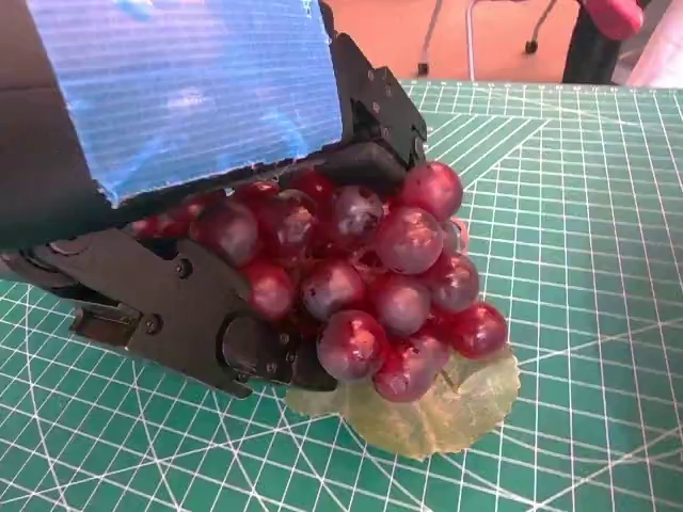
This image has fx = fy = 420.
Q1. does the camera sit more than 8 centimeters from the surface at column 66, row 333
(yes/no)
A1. yes

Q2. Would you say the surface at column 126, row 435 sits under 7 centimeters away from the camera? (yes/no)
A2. no

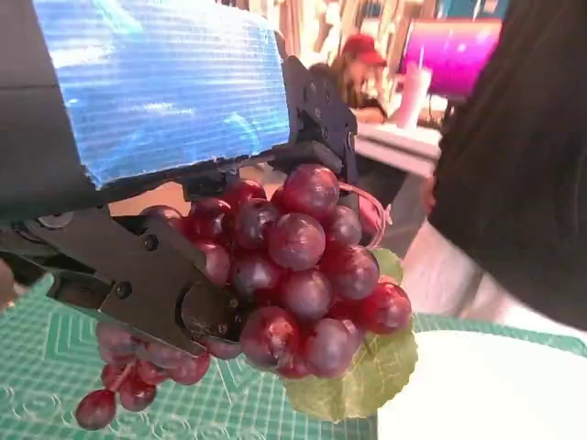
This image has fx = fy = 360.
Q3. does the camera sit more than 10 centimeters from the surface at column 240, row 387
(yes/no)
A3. yes

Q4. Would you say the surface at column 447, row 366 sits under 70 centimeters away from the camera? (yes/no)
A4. yes

